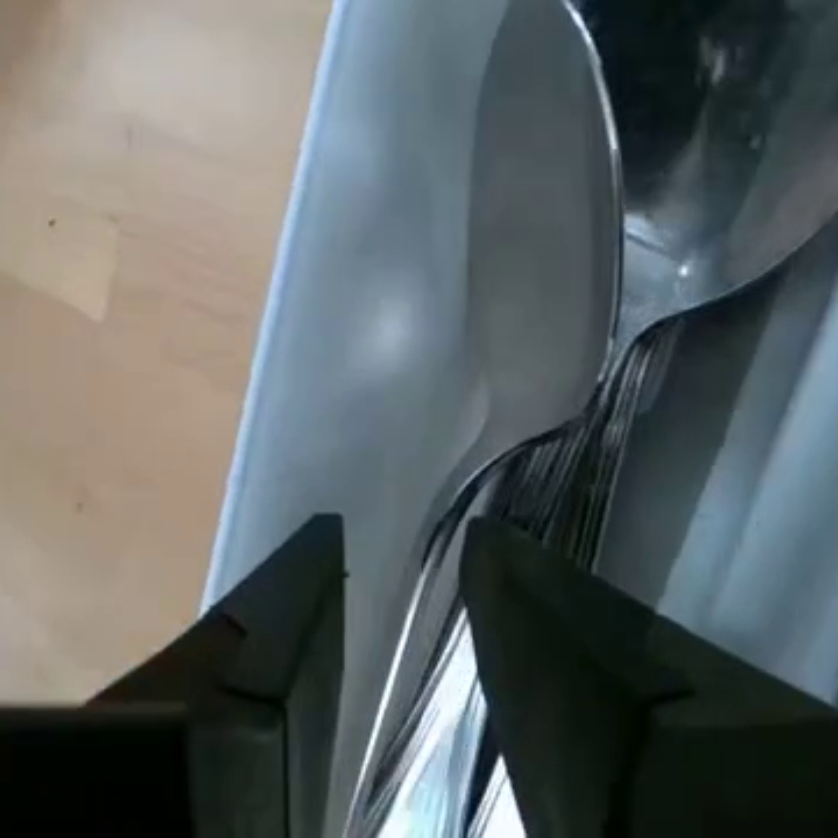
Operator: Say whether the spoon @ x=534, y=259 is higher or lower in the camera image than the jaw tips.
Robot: In the camera image, the spoon @ x=534, y=259 appears higher than the jaw tips.
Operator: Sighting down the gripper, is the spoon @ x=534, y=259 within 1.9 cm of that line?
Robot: No
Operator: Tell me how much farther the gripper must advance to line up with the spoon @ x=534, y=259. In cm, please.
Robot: 1.5 cm along the approach axis.
